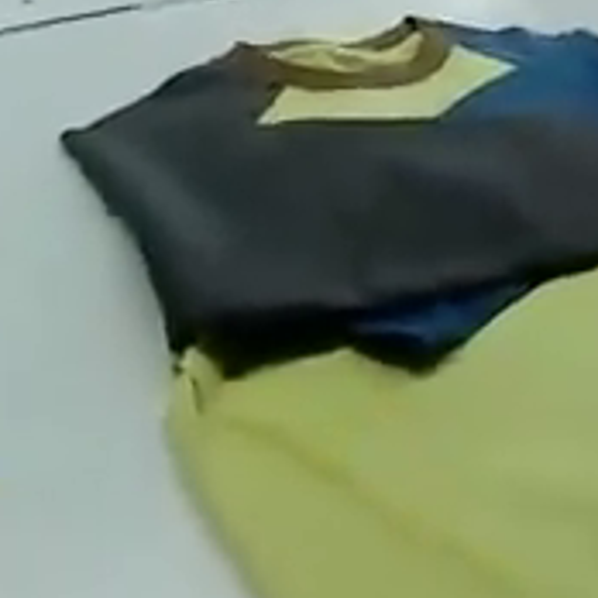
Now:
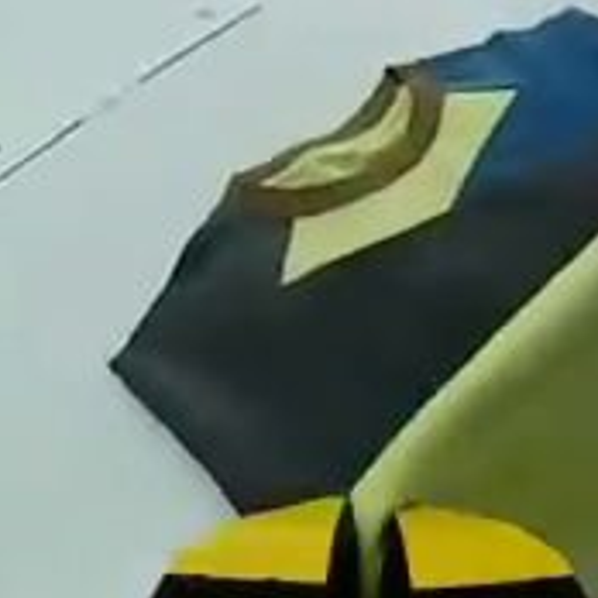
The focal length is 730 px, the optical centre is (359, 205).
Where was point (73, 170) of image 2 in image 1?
[110, 40]
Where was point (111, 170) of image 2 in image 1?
[152, 51]
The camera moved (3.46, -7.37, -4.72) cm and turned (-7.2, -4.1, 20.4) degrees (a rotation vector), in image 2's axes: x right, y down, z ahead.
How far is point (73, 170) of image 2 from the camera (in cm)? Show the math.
Same point in image 1: (110, 40)
Lens distortion: too large to triangulate
Depth by eye ≈ 46.1 cm
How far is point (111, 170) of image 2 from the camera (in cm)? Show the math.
Same point in image 1: (152, 51)
Lens distortion: too large to triangulate
Depth by eye ≈ 44.7 cm
